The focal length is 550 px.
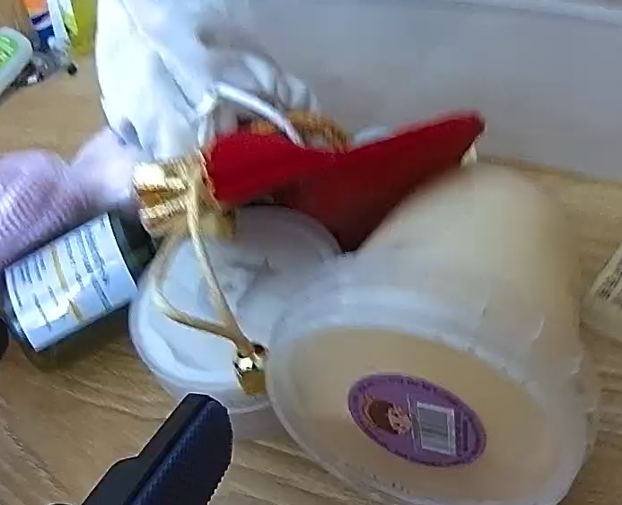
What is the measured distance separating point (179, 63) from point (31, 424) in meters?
0.130

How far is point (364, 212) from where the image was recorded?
140mm

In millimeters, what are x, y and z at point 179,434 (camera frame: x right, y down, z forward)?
(-25, 32, 96)

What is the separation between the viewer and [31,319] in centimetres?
16.3

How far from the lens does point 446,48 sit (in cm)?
18.7

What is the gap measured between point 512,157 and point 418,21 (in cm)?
6.8

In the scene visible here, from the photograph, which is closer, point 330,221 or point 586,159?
point 330,221

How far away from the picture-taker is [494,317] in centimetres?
8.6

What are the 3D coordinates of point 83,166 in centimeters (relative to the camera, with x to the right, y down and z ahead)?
(-9.1, -3.2, 20.4)

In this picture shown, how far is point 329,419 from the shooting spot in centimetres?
11.4

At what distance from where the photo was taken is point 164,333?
0.148 meters

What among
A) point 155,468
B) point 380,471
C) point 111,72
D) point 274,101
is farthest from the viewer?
point 111,72

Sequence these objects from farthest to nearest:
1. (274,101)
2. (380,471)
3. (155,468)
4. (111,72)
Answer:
(111,72)
(274,101)
(380,471)
(155,468)

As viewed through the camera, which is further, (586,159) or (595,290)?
(586,159)

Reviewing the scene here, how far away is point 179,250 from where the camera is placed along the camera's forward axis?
16.4 centimetres

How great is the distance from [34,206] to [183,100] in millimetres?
59

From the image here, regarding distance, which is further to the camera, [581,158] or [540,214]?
[581,158]

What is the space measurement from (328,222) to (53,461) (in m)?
0.119

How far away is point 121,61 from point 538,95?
14.9 cm

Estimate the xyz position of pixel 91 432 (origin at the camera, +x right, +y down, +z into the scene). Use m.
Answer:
(-0.075, 0.057, 0.165)

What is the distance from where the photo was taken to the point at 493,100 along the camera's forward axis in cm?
19.3

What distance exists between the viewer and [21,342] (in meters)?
0.166
